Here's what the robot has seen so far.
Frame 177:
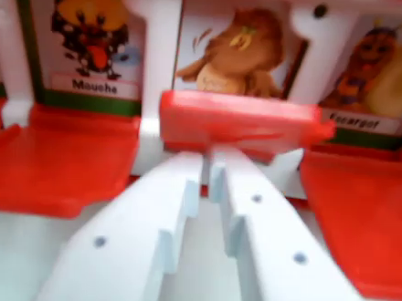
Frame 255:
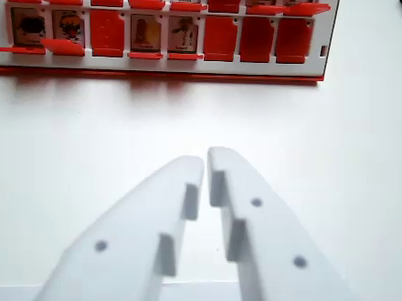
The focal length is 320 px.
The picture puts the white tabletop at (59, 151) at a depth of 9.2 in.
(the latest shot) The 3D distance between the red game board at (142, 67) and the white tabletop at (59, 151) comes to 3.8 in.
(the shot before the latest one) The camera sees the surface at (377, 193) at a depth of 2.8 in.
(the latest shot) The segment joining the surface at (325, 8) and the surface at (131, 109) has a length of 6.8 in.
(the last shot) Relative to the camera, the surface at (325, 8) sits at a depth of 9.8 in.
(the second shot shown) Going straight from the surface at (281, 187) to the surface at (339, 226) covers 1.9 in.
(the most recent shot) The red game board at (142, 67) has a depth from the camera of 10.3 in.
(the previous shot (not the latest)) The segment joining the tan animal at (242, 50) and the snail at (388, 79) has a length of 1.3 in.
